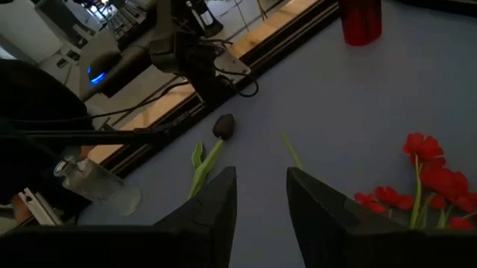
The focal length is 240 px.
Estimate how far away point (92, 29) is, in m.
3.137
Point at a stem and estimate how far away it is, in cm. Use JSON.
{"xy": [414, 214], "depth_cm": 22.0}
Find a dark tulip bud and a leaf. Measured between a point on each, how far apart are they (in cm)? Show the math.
Dark tulip bud: pixel (224, 126), depth ≈ 40.5 cm
Leaf: pixel (196, 157), depth ≈ 40.9 cm
Difference across the image ≈ 7.0 cm
Depth difference = 40.9 - 40.5 = 0.4 cm
Total distance = √(difference across the image² + depth difference²) = √(7.0² + 0.4²) = 7.0 cm
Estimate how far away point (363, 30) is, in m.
0.391
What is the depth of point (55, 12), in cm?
287.4
